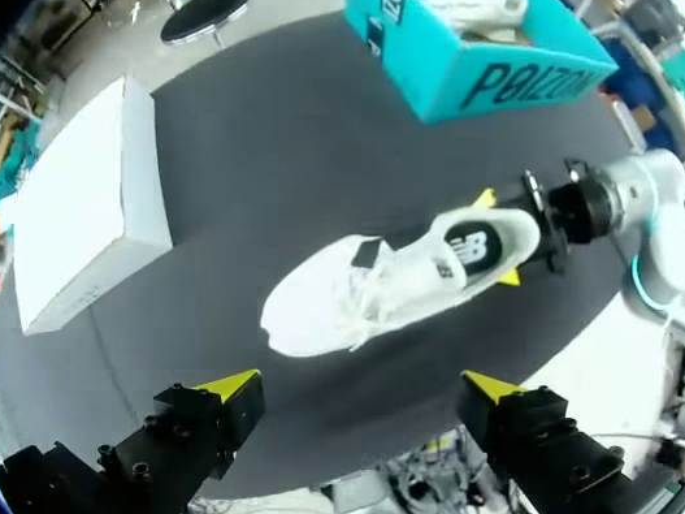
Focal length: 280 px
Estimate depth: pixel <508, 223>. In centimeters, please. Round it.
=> Close to 24 cm.
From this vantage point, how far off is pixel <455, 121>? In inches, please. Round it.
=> I'd say 13 in.
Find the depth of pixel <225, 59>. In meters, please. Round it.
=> It's 0.35 m away.
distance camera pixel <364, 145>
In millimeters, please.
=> About 333 mm.
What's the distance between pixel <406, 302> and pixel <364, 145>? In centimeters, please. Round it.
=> My estimate is 21 cm.
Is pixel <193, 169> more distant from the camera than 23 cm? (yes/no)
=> yes
